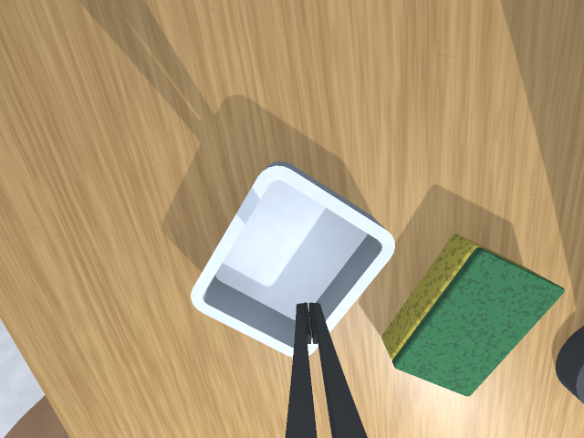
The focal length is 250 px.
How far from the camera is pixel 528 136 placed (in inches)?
6.50

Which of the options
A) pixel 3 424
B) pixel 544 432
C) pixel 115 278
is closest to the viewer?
pixel 115 278

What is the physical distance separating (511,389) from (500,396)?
0.012 m

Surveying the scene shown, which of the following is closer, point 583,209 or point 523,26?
point 523,26

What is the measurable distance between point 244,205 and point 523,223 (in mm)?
197

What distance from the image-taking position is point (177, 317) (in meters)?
0.207

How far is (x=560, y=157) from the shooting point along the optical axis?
169 millimetres

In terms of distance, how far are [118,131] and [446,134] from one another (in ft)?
0.699

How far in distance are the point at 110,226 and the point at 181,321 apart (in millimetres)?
92

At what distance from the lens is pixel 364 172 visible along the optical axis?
17.2 cm

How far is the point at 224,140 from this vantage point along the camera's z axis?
167 millimetres

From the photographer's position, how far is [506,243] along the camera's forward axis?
18.7 cm

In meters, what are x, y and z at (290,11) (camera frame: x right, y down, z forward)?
(-0.001, -0.119, 0.146)

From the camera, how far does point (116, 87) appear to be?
158mm

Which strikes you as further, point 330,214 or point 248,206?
point 330,214

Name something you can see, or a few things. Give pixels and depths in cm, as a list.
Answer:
- sponge (466, 316): 16.9 cm
- tray (290, 258): 18.8 cm

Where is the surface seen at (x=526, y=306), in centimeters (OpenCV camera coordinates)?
(15.4, 5.7, 16.7)

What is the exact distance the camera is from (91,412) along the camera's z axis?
0.240 m
